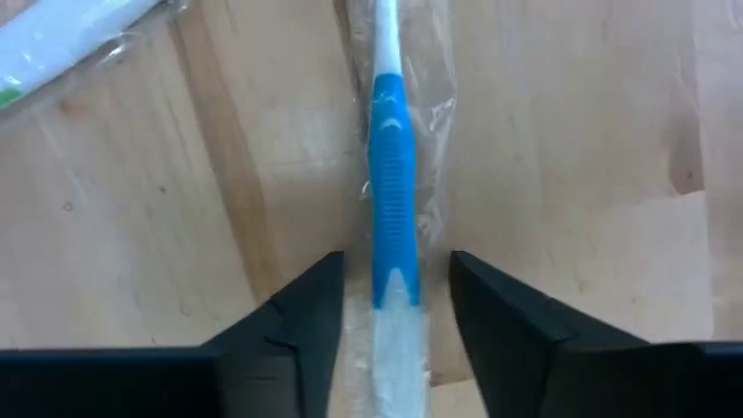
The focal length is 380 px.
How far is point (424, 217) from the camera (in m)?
0.10
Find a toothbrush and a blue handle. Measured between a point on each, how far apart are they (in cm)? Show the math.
Toothbrush: at (398, 372), depth ≈ 9.6 cm
Blue handle: at (390, 129), depth ≈ 8.4 cm
Gap in the image plane ≈ 5.9 cm
Depth gap = 9.6 − 8.4 = 1.2 cm
Straight-line distance = √(gap in the image plane² + depth gap²) = √(5.9² + 1.2²) = 6.0 cm
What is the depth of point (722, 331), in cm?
10.2
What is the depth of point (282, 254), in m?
0.10
